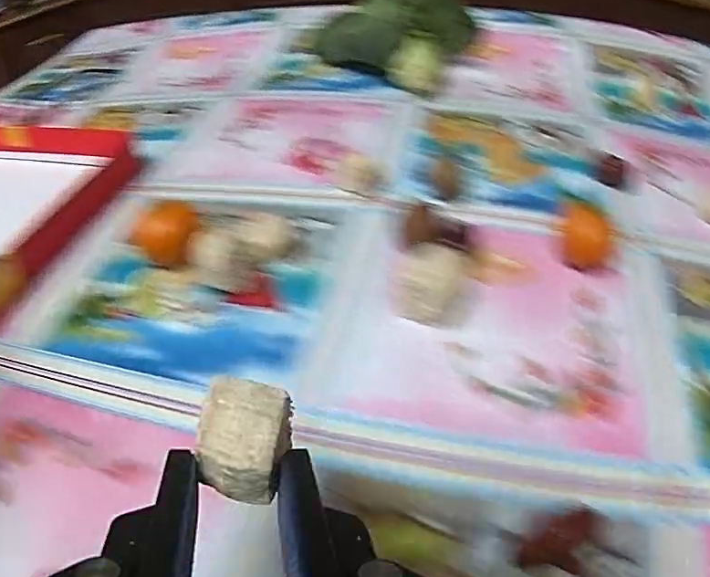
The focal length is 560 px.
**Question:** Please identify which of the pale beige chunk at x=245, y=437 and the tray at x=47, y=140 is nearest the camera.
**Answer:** the pale beige chunk

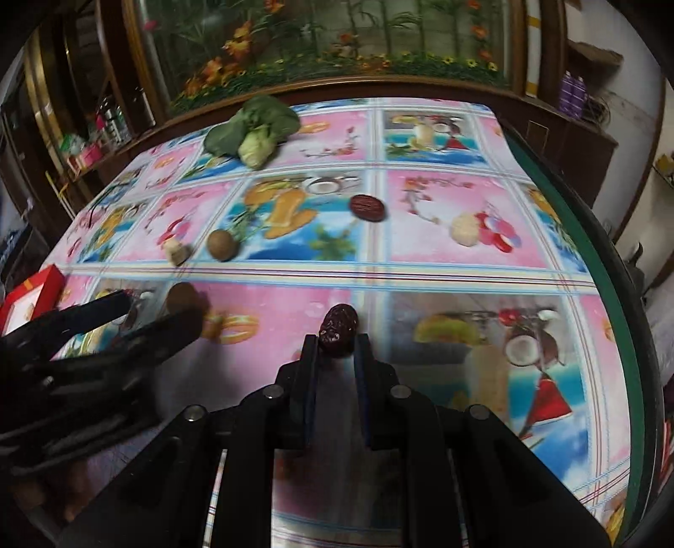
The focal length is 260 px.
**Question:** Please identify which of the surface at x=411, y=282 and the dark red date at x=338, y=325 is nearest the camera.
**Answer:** the dark red date at x=338, y=325

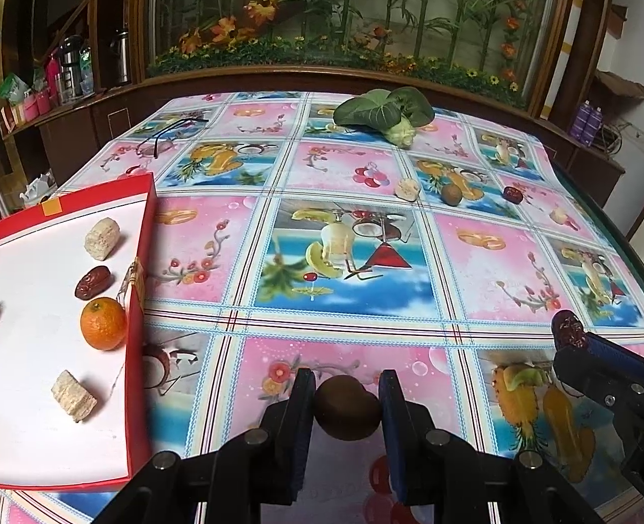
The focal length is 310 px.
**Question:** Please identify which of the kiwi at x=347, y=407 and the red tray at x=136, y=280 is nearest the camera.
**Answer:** the kiwi

